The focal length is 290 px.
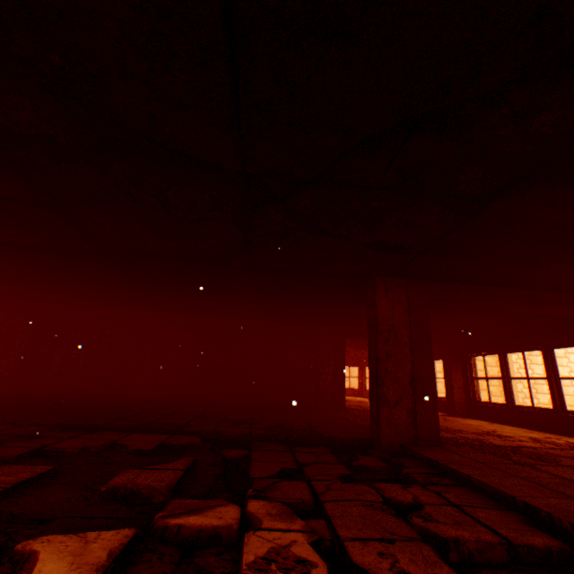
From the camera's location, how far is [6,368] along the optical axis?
28.0 feet

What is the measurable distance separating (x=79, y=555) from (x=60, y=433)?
10.6 feet

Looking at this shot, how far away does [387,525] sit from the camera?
1.91 metres

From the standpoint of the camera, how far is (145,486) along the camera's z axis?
222 centimetres

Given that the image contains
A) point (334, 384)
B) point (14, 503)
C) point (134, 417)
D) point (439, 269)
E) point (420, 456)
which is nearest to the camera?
point (14, 503)

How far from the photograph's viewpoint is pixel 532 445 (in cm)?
484

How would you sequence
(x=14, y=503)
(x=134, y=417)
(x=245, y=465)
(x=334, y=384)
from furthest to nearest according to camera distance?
1. (x=334, y=384)
2. (x=134, y=417)
3. (x=245, y=465)
4. (x=14, y=503)

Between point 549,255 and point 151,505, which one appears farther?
point 549,255

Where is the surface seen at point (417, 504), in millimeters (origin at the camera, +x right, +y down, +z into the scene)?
(1056, 1760, 2322)

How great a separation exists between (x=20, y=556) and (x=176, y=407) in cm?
595

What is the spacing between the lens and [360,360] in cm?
1962

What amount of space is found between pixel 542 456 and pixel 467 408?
618cm

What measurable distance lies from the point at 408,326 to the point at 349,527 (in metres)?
3.57

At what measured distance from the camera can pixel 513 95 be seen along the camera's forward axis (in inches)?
74.1

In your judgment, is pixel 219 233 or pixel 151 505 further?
pixel 219 233

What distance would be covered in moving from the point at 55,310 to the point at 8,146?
834 cm

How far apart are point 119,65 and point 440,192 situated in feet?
9.06

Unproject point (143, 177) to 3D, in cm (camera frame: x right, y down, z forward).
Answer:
(-149, -114, 297)

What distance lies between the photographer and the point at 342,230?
12.1 ft

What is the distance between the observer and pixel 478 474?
292 centimetres

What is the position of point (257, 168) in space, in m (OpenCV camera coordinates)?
(-0.26, -1.08, 2.60)

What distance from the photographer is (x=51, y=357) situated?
874cm

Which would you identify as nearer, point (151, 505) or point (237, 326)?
point (151, 505)
